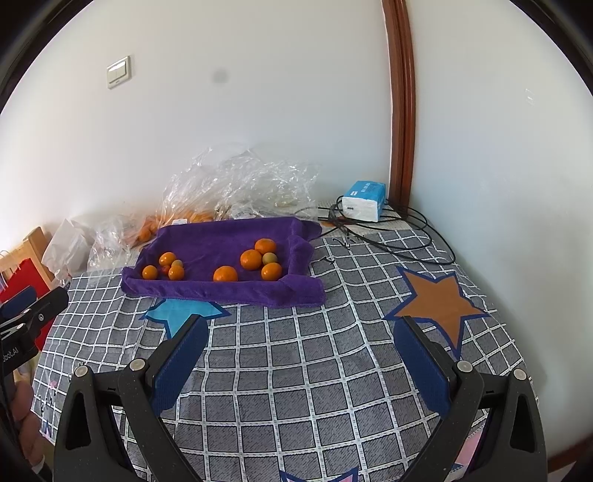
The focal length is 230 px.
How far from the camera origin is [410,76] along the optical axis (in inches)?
16.71

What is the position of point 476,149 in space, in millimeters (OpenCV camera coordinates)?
(350, -205, 320)

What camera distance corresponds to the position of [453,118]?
355 millimetres

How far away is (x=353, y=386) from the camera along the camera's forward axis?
0.224 metres

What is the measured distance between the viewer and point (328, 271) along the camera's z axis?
0.387 metres

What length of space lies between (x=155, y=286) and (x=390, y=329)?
391mm

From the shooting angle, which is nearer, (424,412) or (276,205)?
(424,412)

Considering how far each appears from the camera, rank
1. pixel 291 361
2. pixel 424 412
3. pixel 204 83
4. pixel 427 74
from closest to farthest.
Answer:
pixel 424 412, pixel 291 361, pixel 427 74, pixel 204 83

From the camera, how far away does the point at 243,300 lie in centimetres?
34.5

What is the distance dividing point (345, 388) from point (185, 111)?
684 mm

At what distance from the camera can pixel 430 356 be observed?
70 millimetres

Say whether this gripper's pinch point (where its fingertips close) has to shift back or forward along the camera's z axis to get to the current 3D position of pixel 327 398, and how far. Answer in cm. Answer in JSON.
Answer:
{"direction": "forward", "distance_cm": 8.9}

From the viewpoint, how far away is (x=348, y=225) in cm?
52.9

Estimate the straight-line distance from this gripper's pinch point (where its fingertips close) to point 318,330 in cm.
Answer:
18.5

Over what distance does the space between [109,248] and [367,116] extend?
2.579 ft

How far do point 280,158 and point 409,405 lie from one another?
609mm

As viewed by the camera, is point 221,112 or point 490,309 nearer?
point 490,309

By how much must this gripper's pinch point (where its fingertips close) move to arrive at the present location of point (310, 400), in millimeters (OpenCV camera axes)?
(9, 129, 89)

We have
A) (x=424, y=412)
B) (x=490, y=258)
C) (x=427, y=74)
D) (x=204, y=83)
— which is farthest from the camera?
(x=204, y=83)

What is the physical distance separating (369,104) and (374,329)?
57.9 cm

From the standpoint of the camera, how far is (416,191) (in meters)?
0.597

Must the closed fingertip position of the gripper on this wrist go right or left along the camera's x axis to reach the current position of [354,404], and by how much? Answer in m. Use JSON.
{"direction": "right", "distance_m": 0.058}

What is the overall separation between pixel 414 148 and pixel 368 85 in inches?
8.79

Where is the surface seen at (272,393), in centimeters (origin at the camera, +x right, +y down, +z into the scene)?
(-3.3, 16.3, 22.7)

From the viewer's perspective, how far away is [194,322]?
93mm

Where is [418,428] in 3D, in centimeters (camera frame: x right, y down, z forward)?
(12.7, 18.9, 16.7)

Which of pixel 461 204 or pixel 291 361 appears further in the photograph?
pixel 461 204
